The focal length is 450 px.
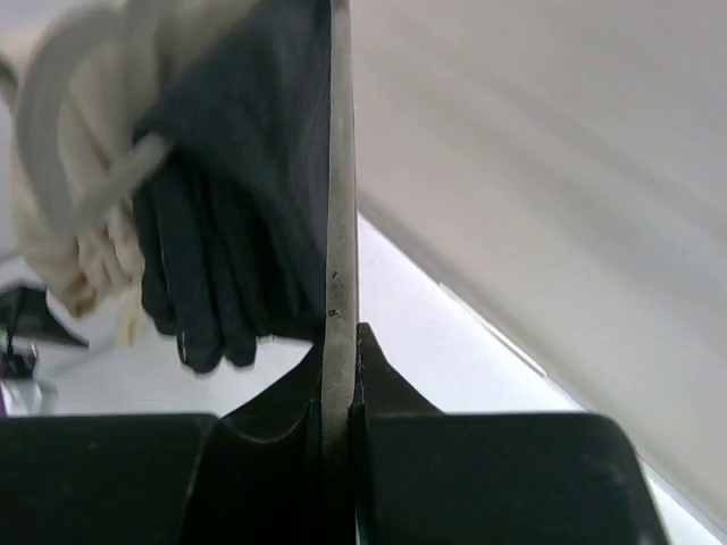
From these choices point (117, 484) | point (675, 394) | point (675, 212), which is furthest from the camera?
point (675, 394)

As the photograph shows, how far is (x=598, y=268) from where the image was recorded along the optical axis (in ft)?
2.063

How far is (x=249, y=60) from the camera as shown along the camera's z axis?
0.218m

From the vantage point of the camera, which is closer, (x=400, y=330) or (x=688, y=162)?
(x=688, y=162)

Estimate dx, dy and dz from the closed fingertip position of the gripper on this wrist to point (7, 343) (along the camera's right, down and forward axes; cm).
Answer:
(-20.2, 2.0, 10.7)

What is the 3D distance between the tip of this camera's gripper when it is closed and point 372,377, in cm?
5.4

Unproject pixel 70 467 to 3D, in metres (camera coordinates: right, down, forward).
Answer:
(-0.021, 0.014, 0.032)

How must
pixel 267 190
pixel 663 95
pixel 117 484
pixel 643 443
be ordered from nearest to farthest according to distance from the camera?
1. pixel 117 484
2. pixel 267 190
3. pixel 663 95
4. pixel 643 443

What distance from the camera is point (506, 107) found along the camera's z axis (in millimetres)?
612

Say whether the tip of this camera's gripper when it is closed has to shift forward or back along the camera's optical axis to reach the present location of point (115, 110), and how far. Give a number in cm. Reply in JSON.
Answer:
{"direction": "forward", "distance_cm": 10.2}

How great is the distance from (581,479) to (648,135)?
0.598m

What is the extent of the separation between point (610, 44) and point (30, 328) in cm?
61.1

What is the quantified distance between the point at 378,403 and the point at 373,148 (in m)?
0.782

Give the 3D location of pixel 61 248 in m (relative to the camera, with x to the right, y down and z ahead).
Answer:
(-0.210, -0.019, 0.307)

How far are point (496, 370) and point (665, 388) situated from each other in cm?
23.6

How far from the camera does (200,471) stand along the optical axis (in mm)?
32

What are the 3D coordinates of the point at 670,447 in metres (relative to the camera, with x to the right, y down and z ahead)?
(0.468, 0.265, 0.681)

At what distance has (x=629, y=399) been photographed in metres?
0.689

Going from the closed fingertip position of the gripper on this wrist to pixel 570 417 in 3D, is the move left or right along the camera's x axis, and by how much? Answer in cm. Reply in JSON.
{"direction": "right", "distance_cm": 2.1}

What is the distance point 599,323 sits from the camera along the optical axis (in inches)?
26.33

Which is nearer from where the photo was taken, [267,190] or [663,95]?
[267,190]

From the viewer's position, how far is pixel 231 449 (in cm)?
3.7

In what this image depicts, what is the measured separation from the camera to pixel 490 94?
620 millimetres

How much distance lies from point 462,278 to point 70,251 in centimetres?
63.4

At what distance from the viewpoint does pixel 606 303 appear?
0.646 meters

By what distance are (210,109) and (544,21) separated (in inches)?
19.16

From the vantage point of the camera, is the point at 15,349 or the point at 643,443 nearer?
the point at 15,349
